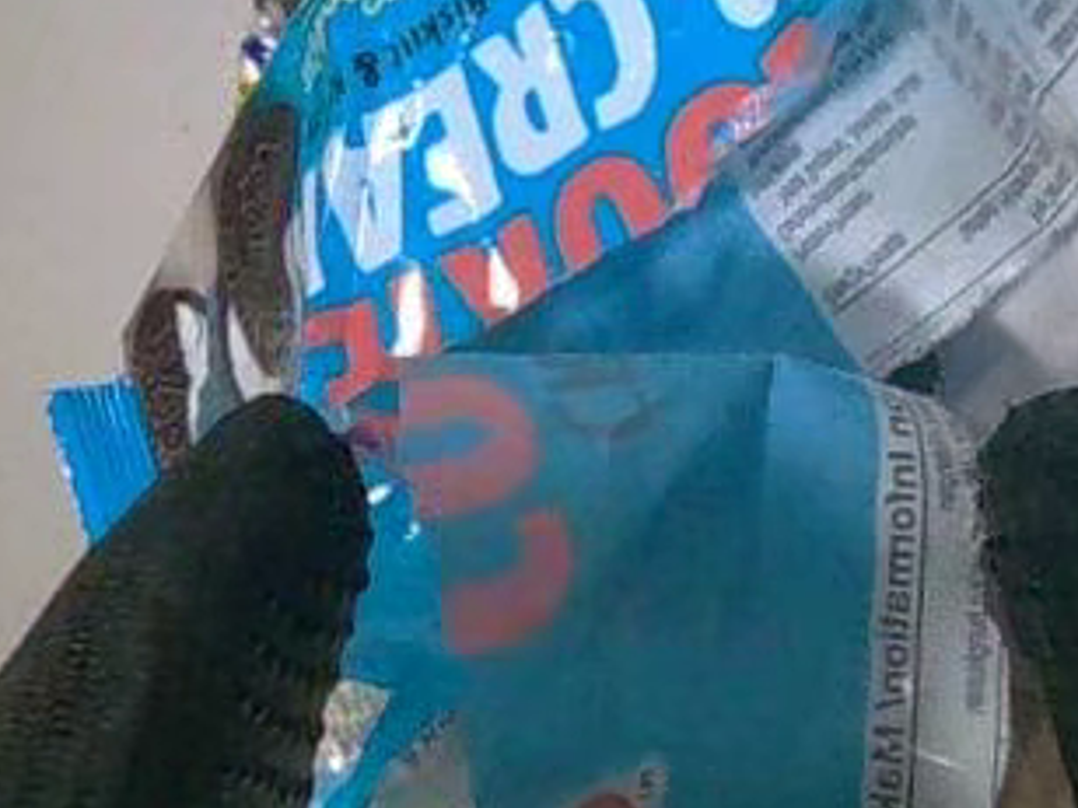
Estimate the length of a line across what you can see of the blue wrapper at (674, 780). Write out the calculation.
Real size: about 3.9 cm
Endpoints: (467, 780), (999, 780)
Size in the image = 999 - 467 = 532 px
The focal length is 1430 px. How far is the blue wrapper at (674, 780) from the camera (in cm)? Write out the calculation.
Depth = focal length * real size / size in the image = 1430 * 3.9 / 532 = 10.5 cm
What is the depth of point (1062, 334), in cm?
12.3
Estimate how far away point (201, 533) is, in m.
0.082
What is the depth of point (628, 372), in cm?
10.7
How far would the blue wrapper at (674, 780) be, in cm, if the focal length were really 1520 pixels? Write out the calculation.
Depth = focal length * real size / size in the image = 1520 * 3.9 / 532 = 11.1 cm
